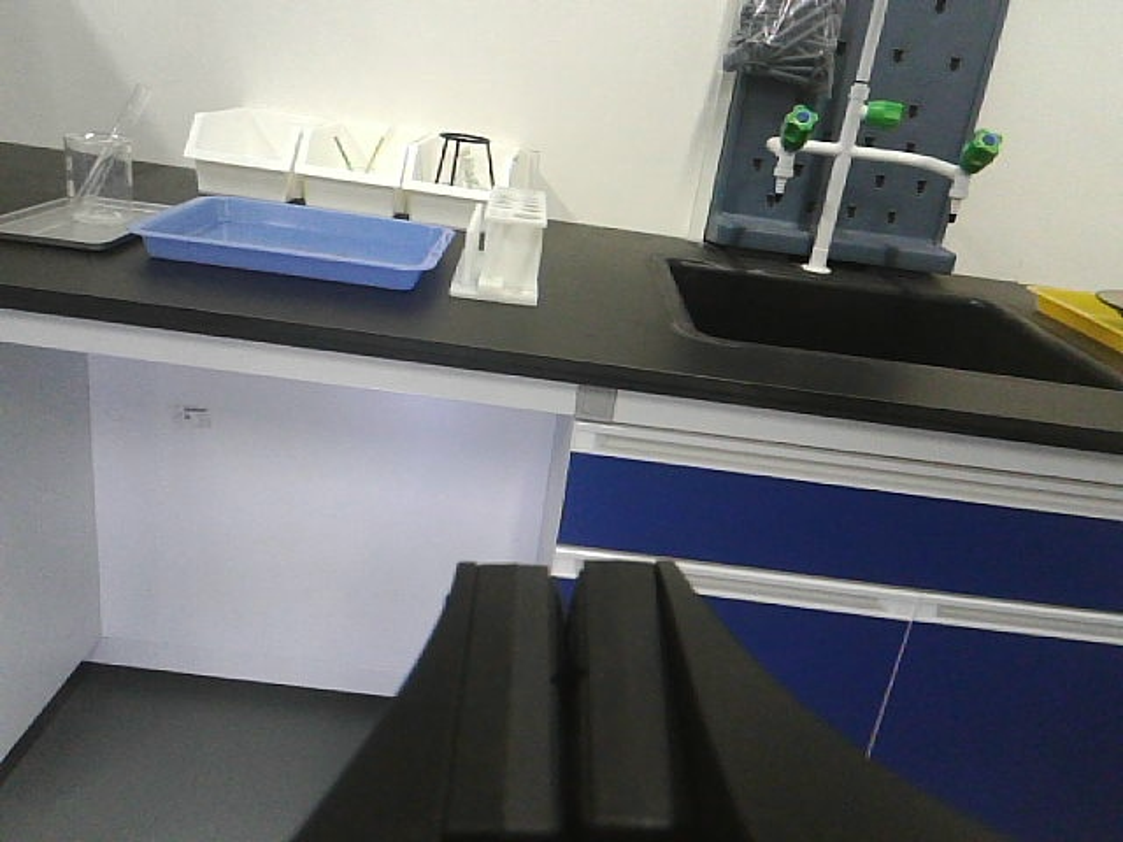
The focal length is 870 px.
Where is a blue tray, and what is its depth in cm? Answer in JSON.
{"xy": [248, 220], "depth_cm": 115.4}
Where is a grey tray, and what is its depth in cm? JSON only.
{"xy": [44, 223], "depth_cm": 101.7}
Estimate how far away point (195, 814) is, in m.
1.188
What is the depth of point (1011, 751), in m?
0.999
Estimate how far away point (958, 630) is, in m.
0.946
